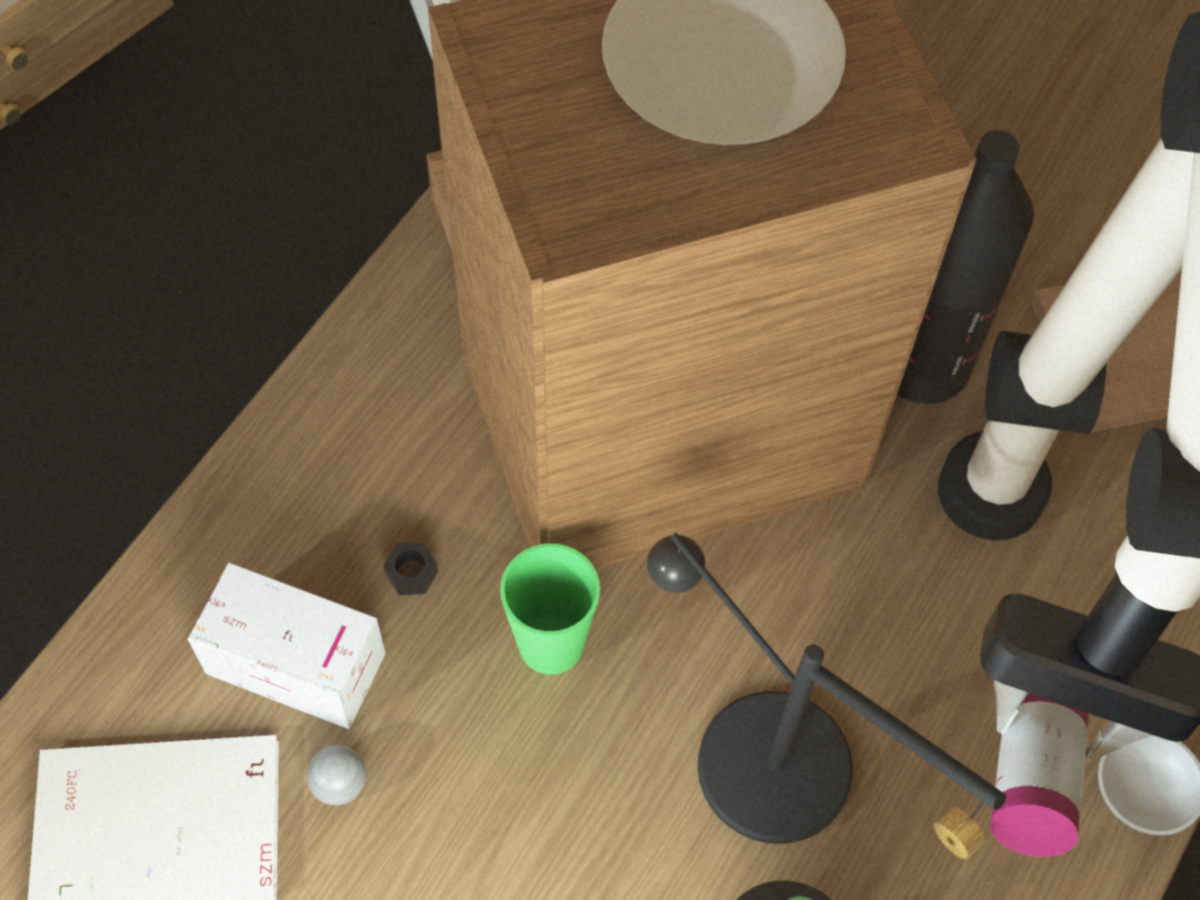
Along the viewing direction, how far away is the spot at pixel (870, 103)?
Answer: approx. 1.12 meters
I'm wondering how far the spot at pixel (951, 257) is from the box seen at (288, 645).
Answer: approx. 0.59 meters
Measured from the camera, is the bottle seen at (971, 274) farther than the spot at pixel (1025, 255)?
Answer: no
